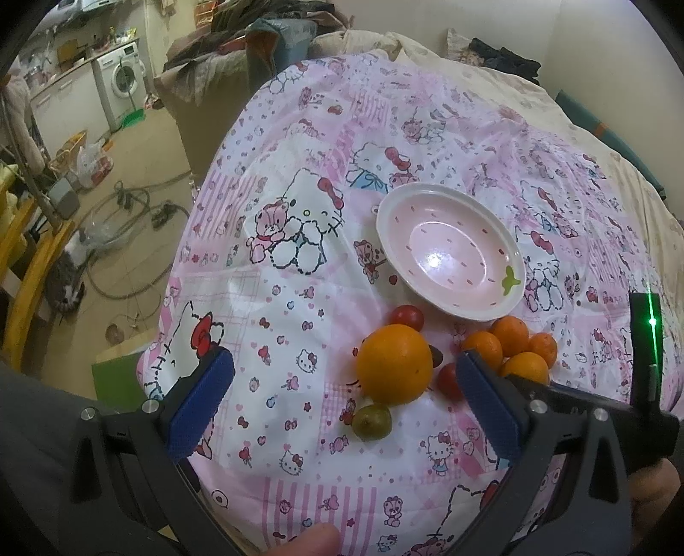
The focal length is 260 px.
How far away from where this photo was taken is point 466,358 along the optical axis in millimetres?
97

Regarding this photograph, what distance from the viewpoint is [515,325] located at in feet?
0.709

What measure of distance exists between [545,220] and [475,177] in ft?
0.506

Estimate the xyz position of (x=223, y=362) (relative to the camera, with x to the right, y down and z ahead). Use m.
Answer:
(-0.049, 0.036, 0.096)

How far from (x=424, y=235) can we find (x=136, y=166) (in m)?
1.659

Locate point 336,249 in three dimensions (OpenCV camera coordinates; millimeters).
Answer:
(-7, -24, 257)

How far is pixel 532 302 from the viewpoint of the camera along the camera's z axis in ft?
0.888

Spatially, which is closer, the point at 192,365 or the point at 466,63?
the point at 192,365

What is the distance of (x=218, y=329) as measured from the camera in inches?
8.10

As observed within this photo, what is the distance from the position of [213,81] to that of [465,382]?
0.814 meters

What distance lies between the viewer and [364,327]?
23.1 cm

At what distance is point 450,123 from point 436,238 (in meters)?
0.343

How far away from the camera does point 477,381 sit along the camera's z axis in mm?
84

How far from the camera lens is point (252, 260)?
238 mm

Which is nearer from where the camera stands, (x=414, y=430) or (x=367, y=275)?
(x=414, y=430)

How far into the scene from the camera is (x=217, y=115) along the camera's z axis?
0.610 meters

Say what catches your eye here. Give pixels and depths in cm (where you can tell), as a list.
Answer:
- floor [140,141]: 127.8 cm
- pink dotted plate [449,257]: 29.9 cm
- large orange [526,370]: 18.1 cm
- green fruit [371,421]: 16.5 cm
- washing machine [121,81]

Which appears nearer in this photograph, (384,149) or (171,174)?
(384,149)
